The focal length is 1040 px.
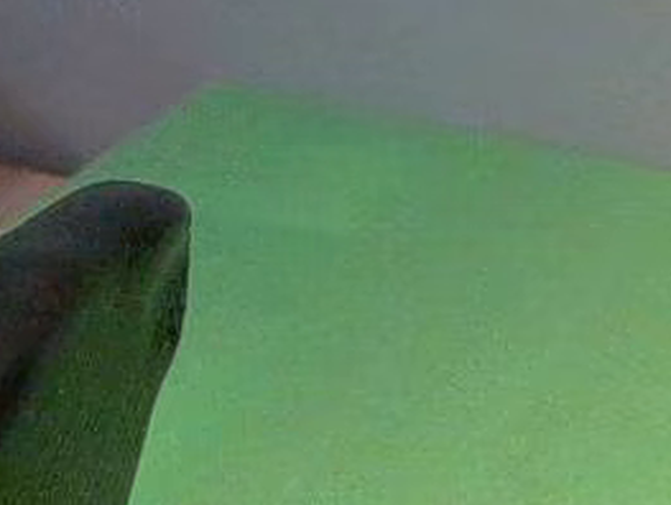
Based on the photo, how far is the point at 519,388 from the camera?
0.408 metres

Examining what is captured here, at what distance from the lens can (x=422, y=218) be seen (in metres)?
0.511

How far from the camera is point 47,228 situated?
0.087 meters

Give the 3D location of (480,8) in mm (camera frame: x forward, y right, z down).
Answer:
(534, 77, -128)

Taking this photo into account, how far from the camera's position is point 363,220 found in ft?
1.700

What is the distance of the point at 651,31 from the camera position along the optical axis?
48.5cm

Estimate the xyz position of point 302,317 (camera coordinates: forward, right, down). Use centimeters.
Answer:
(46.6, -1.3, 2.8)

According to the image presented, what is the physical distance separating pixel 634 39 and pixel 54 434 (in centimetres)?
46.6

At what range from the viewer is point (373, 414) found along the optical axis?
1.356ft

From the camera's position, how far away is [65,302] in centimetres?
7.7

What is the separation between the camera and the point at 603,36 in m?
0.503

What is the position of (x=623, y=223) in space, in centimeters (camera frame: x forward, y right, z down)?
(48.0, 13.6, -1.4)

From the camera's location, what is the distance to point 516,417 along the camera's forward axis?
398 mm
